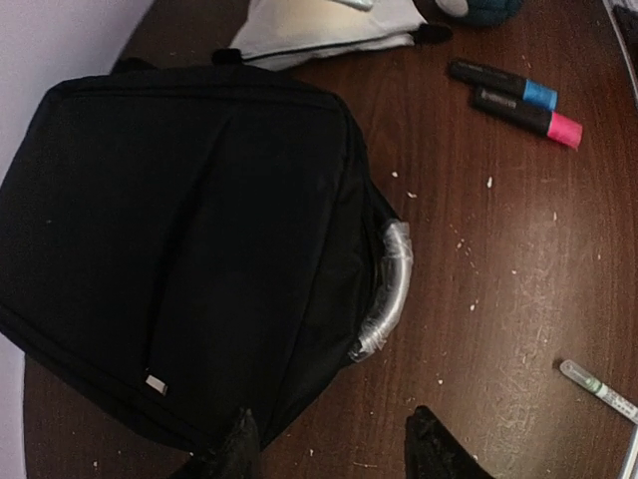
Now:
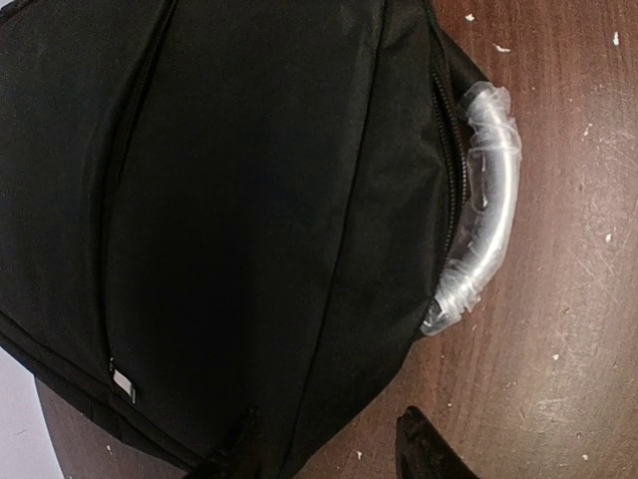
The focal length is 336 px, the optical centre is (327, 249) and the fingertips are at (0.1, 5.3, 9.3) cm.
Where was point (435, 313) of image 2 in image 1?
[358, 347]
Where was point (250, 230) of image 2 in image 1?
[259, 293]
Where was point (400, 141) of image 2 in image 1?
[342, 252]
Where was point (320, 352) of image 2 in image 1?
[293, 361]
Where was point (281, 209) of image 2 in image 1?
[277, 283]
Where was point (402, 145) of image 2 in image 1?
[343, 254]
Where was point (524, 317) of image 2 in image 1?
[417, 356]
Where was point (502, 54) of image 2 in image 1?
[411, 198]
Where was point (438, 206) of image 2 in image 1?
[359, 285]
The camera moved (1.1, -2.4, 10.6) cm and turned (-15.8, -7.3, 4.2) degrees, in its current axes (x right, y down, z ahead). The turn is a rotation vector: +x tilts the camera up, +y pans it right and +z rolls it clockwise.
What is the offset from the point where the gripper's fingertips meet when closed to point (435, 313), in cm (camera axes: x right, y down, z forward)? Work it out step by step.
Match in image 1: (358, 347)
Lens distortion: small
Corrected for the turn = (358, 347) rotated by (15.8, 7.3, -4.2) degrees = (404, 249)
Disparity in y = 249 - 313 = -64 px
Pixels from centre = 249 - 249 = 0 px
Depth = (focal length * move down - pixels from centre * move ahead) / disparity = (336 * (-2.4) - 0 * 10.6) / (-64) = (-806.4 - 0) / (-64) = -806.4 / (-64) = 12.6 cm
Right of the camera ≈ 4.2 cm
Down from the camera ≈ 2.5 cm
Offset = (right, down, depth) - fingertips = (4.2, 2.5, 12.6) - (0.1, 5.3, 9.3) = (4.1, -2.8, 3.3) cm
Would closing now pinch that exact spot? no
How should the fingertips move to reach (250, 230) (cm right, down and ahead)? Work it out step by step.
Match in image 1: (259, 293)
Lens distortion: small
Corrected for the turn = (259, 293) rotated by (15.8, 7.3, -4.2) degrees = (303, 203)
Disparity in x = 303 - 250 = 53 px
Pixels from centre = 303 - 327 = -24 px
Depth = (focal length * move right - pixels from centre * move ahead) / disparity = (336 * 1.1 - (-24) * 10.6) / 53 = (369.6 - (-254.4)) / 53 = 624 / 53 = 11.8 cm
Right of the camera = (x - centre x) * depth / focal length = (250 - 327) * 11.8 / 336 = -2.7 cm
Down from the camera = (y - centre y) * depth / focal length = (230 - 249) * 11.8 / 336 = -0.7 cm
Offset = (right, down, depth) - fingertips = (-2.7, -0.7, 11.8) - (0.1, 5.3, 9.3) = (-2.8, -6.0, 2.5) cm
Would closing now pinch that exact spot? no
